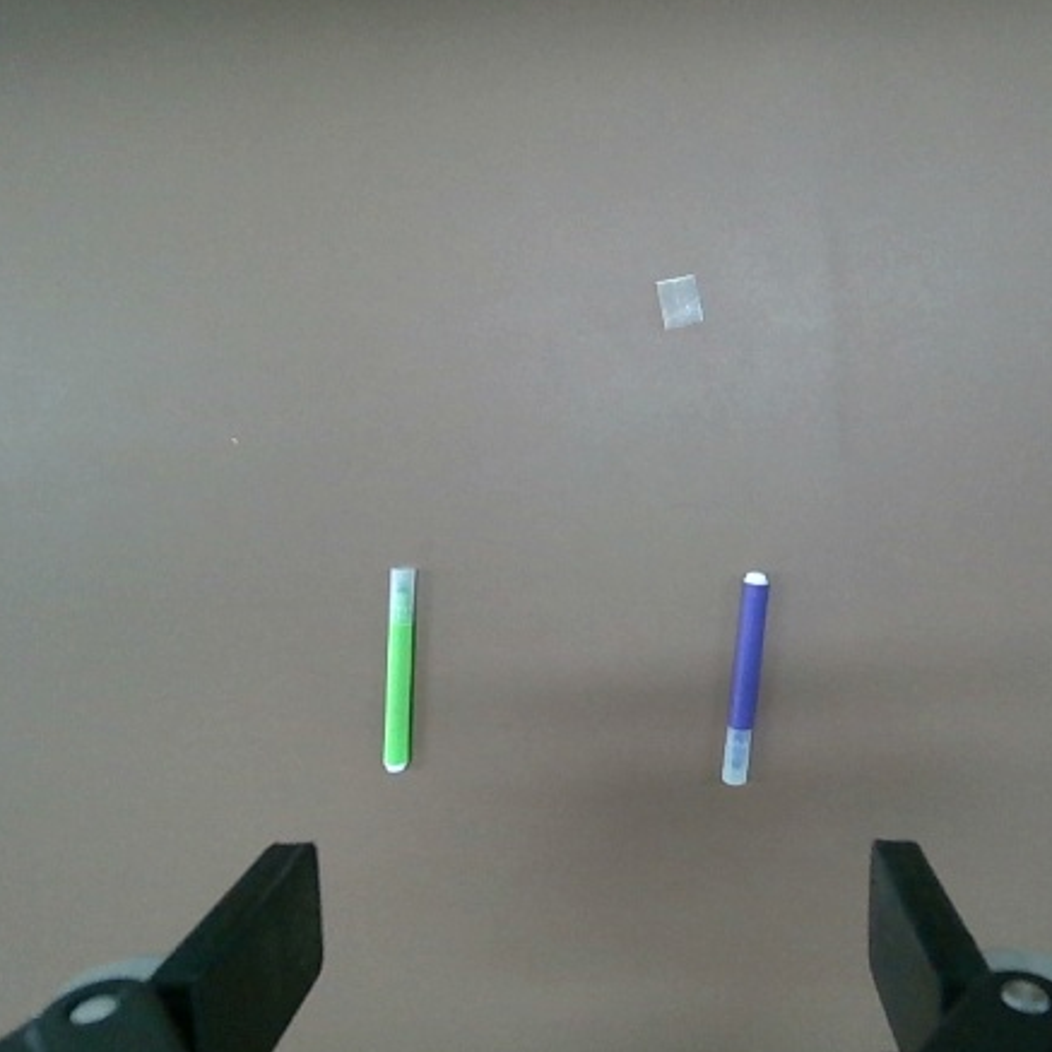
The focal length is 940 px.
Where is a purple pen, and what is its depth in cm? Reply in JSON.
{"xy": [757, 586], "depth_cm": 57.1}
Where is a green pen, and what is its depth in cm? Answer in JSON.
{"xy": [403, 578], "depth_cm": 59.6}
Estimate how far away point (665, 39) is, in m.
0.565
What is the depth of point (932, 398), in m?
0.560
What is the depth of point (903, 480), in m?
0.565
